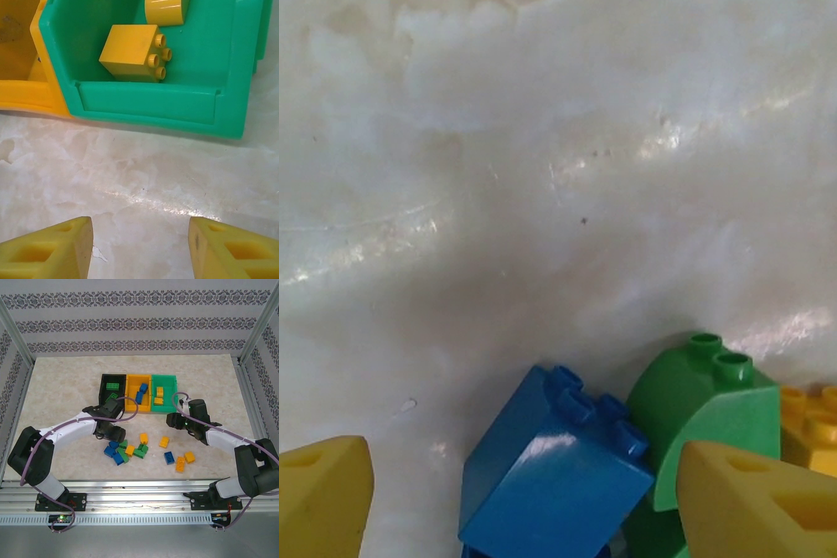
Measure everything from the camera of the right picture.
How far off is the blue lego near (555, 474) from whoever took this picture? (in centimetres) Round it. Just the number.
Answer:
11
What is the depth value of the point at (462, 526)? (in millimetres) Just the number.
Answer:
115
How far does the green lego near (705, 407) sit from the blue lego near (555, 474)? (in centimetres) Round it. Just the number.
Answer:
4
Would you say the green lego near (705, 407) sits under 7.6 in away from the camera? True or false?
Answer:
True.
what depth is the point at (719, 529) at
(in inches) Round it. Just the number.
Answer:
3
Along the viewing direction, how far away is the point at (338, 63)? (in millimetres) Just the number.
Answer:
118
